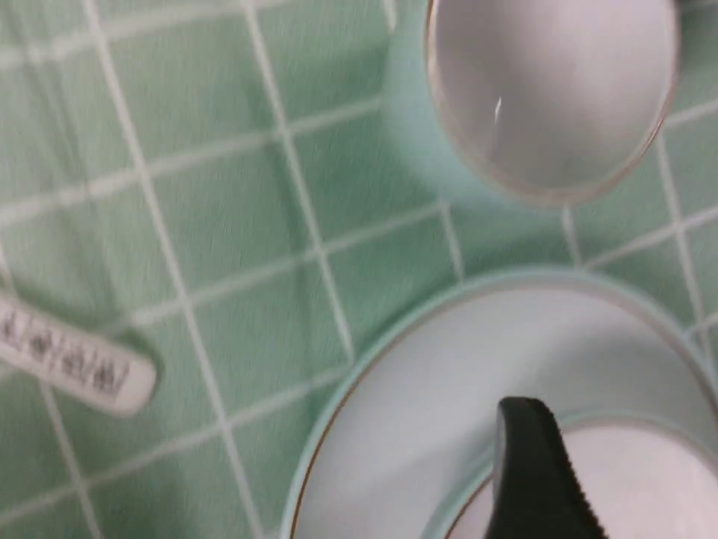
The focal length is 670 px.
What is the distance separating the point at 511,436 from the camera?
0.102 m

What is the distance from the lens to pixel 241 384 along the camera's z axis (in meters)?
0.217

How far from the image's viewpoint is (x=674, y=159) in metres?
0.262

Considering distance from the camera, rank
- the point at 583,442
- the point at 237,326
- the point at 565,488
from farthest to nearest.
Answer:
the point at 237,326, the point at 583,442, the point at 565,488

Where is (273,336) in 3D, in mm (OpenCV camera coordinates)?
(-28, 22, 220)

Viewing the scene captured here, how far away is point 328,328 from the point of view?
225 millimetres

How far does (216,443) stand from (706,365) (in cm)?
18.5

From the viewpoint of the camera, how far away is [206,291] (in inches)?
8.40

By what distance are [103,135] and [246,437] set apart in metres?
0.102

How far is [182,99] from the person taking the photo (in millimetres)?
209

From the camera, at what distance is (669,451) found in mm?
204

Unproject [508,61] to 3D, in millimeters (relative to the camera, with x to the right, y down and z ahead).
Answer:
(52, -72, 234)

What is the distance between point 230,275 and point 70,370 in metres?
0.053

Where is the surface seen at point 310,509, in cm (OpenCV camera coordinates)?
(-1.5, 7.3, 20.7)

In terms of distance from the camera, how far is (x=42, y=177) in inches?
7.87

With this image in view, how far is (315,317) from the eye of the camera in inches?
8.82

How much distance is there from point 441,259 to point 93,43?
12.8cm

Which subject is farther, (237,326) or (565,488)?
(237,326)

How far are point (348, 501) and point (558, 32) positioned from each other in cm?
17.1

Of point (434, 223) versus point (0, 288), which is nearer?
point (0, 288)

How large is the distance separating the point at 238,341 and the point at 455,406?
7.4 cm

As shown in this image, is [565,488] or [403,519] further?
[403,519]

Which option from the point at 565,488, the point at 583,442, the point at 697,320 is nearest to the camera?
the point at 565,488
